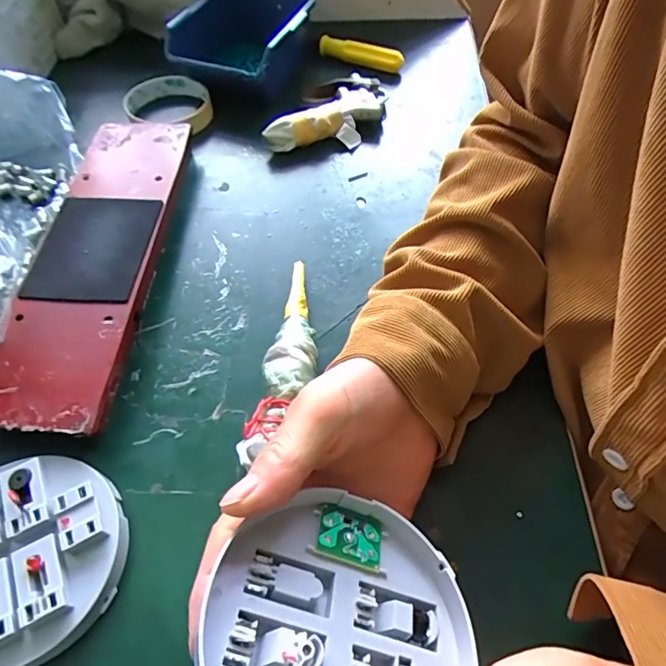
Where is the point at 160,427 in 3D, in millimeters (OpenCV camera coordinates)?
(-109, 59, 304)

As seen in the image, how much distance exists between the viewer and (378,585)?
20.4 centimetres

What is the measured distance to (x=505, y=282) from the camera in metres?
0.295

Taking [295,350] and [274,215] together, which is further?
[274,215]

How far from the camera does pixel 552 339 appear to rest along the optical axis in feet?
0.966

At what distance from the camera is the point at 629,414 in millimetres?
214

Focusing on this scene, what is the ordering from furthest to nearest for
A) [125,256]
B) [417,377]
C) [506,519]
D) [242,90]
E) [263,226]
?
[242,90] → [263,226] → [125,256] → [506,519] → [417,377]

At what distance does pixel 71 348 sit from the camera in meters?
0.309

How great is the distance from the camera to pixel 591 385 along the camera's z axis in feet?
0.908

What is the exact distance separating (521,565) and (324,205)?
0.299 m

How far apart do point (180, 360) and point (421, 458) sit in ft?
0.571

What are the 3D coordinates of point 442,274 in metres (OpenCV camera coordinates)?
(0.062, -0.033, 0.276)

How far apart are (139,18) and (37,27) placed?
0.103 m

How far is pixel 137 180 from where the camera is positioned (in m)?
0.392

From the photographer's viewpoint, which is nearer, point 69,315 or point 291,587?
point 291,587

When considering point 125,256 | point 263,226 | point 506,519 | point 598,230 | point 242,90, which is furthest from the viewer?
point 242,90

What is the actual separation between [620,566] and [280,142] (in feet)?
1.328

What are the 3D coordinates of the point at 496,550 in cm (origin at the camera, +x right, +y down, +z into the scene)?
(10.5, 13.9, 31.0)

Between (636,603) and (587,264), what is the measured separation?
17.1 centimetres

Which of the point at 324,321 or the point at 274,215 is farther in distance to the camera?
the point at 274,215

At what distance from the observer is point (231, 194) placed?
16.61 inches

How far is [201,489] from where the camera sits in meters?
0.283
